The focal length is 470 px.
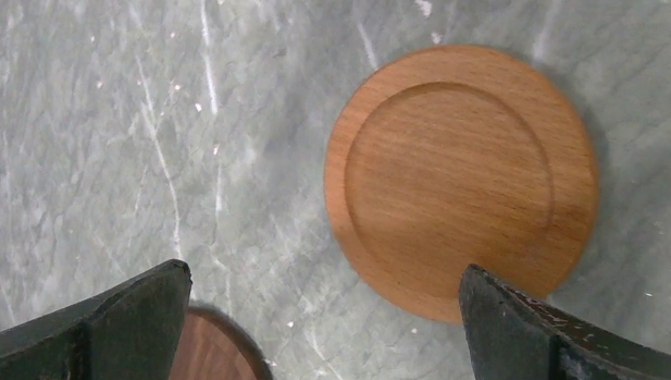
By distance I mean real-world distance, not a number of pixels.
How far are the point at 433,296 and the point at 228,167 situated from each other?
0.347ft

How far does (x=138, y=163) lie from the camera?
9.56 inches

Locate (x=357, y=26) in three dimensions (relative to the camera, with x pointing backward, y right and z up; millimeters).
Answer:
(-166, 8, 57)

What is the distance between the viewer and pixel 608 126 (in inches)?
5.11

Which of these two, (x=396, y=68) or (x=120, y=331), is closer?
(x=120, y=331)

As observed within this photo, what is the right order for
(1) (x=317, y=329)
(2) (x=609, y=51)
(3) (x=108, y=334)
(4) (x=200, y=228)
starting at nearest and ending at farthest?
(3) (x=108, y=334), (2) (x=609, y=51), (1) (x=317, y=329), (4) (x=200, y=228)

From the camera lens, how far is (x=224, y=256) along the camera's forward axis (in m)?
0.220

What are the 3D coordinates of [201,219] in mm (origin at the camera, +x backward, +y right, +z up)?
(-224, -64, -14)

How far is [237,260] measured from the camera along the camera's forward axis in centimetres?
21.6

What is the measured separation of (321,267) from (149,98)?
0.120 m

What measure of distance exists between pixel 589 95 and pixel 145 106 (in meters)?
0.194

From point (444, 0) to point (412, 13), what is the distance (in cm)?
1.1

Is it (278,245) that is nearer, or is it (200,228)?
(278,245)

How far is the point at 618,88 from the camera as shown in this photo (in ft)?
0.418

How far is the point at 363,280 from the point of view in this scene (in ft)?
0.567

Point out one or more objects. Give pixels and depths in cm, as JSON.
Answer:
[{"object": "table", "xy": [45, 113], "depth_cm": 28.4}, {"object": "smooth tan coaster", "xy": [461, 181], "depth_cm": 14.8}]

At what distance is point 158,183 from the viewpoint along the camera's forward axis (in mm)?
238

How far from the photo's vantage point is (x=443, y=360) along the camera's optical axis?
6.59 inches
